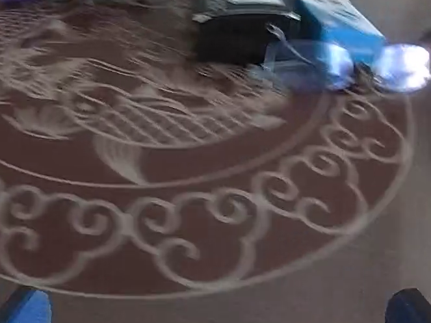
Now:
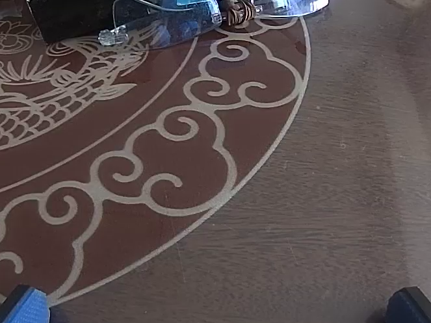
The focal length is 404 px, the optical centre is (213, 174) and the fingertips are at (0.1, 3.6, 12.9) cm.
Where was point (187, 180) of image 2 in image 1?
[331, 206]
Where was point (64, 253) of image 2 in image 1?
[234, 247]
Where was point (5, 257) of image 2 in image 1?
[178, 243]
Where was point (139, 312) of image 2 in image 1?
[303, 302]
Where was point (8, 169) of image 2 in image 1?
[173, 167]
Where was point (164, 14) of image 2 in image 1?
[311, 67]
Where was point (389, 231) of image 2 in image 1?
out of view
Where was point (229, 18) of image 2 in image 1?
[355, 81]
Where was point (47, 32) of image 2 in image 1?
[201, 53]
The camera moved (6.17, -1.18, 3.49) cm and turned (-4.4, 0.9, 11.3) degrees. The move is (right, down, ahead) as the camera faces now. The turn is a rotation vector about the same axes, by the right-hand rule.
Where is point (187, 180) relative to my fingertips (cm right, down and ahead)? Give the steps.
Match in image 1: (331, 206)
Lens distortion: small
Without the rotation = (331, 206) rotated by (4.4, -0.9, -11.3) degrees = (325, 152)
Disparity in x = 325 − 187 = 138 px
Pixels from centre = 325 − 213 = 112 px
Depth = (focal length × move right − pixels from centre × move ahead) / disparity = (404 × 6.17 − 112 × 3.49) / 138 = (2492.68 − 390.88) / 138 = 2101.8 / 138 = 15.2 cm
Right of the camera = (x − centre x) × depth / focal length = (187 − 213) × 15.2 / 404 = -1.0 cm
Down from the camera = (y − centre y) × depth / focal length = (180 − 174) × 15.2 / 404 = 0.2 cm
Offset = (right, down, depth) − fingertips = (-1.0, 0.2, 15.2) − (0.1, 3.6, 12.9) = (-1.1, -3.4, 2.3) cm
Between the fingers? no
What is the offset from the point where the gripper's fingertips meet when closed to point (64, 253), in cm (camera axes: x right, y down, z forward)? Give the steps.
Match in image 1: (234, 247)
Lens distortion: large, but it mostly cancels out here
Without the rotation = (234, 247) rotated by (4.4, -0.9, -11.3) degrees = (238, 211)
Disparity in x = 238 − 64 = 174 px
Pixels from centre = 238 − 213 = 25 px
Depth = (focal length × move right − pixels from centre × move ahead) / disparity = (404 × 6.17 − 25 × 3.49) / 174 = (2492.68 − 87.25) / 174 = 2405.43 / 174 = 13.8 cm
Right of the camera ≈ -5.4 cm
Down from the camera ≈ 2.9 cm
Offset = (right, down, depth) − fingertips = (-5.4, 2.9, 13.8) − (0.1, 3.6, 12.9) = (-5.5, -0.7, 0.9) cm
Between the fingers? no
